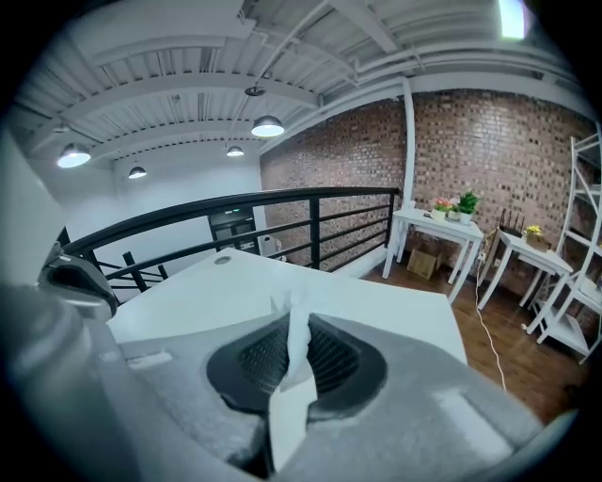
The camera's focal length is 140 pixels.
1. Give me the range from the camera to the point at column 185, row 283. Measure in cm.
Its depth is about 36.4 cm.
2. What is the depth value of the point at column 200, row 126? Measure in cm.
About 249.0 cm.
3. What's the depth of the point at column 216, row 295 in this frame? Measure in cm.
The depth is 32.7 cm.
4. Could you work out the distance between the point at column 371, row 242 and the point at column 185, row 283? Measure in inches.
99.3 in or so.
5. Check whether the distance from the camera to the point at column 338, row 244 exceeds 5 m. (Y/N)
N
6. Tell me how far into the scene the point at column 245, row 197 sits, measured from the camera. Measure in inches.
Close to 27.0 in.
